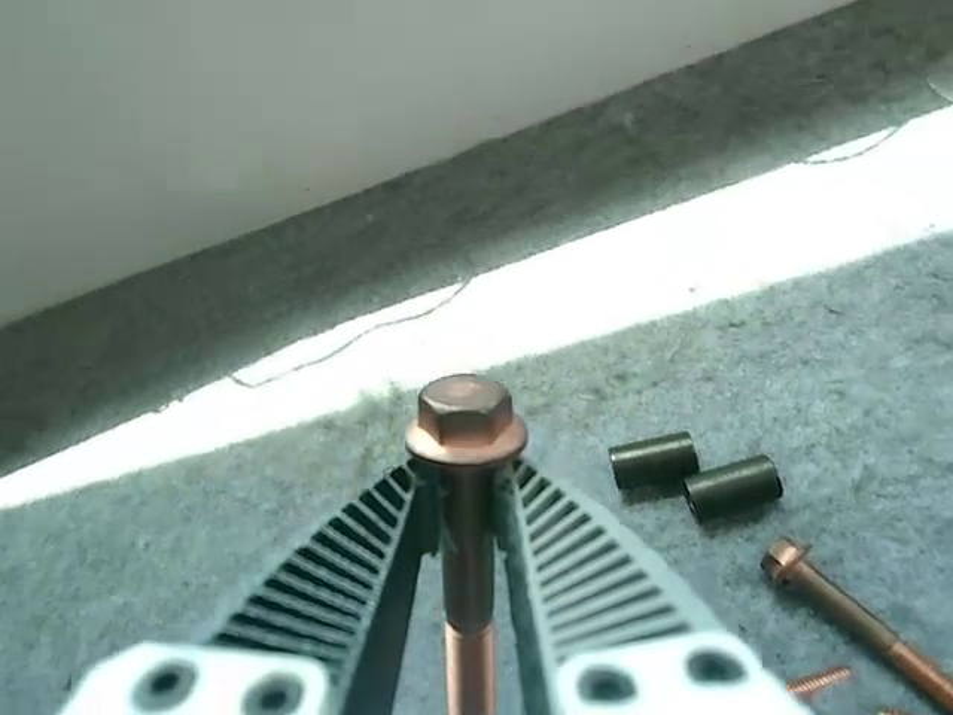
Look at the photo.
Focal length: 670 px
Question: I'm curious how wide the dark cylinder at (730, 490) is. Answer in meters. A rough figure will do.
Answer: 0.02 m

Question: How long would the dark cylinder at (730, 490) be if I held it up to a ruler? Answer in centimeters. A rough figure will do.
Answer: 3 cm

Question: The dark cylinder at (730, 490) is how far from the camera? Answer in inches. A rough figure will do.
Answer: 10 in

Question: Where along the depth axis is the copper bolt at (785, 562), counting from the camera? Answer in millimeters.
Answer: 240 mm

